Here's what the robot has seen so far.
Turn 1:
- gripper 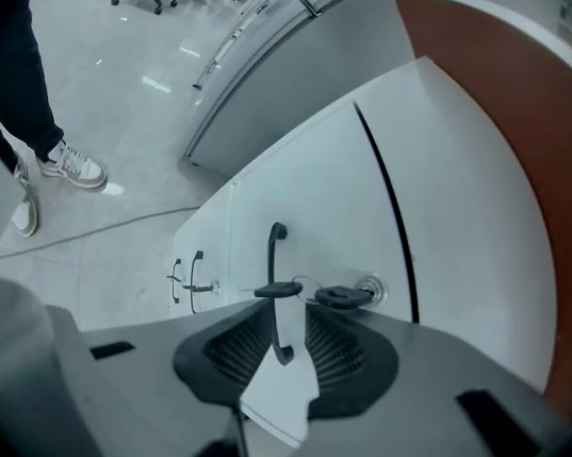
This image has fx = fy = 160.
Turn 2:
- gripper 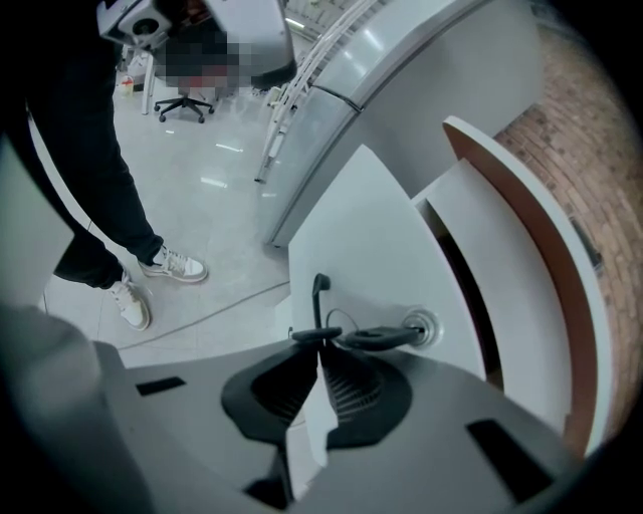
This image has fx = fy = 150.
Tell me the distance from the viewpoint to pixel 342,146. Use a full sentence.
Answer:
Looking through the camera, pixel 342,146 is about 37.0 centimeters away.
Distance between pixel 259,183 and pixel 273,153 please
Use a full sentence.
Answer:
The straight-line distance between pixel 259,183 and pixel 273,153 is 23.0 centimeters.
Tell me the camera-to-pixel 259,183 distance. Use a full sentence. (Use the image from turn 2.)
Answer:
Pixel 259,183 has a depth from the camera of 92.4 centimeters.
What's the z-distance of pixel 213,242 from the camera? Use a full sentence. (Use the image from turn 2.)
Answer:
The distance from the camera to pixel 213,242 is 58.5 centimeters.
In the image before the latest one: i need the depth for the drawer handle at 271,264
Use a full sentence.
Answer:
The range from the camera to the drawer handle at 271,264 is 13.6 centimeters.
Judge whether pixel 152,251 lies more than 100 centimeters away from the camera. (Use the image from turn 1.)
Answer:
no
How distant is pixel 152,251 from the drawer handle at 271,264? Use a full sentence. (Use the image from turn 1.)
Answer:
The drawer handle at 271,264 and pixel 152,251 are 52.8 centimeters apart.
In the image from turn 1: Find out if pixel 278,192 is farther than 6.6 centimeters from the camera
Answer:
yes
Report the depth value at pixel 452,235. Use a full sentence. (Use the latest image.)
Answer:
Pixel 452,235 lies at roughly 15.0 centimeters from the camera.
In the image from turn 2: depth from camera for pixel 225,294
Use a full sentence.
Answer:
The z-distance from the camera to pixel 225,294 is 52.0 centimeters.
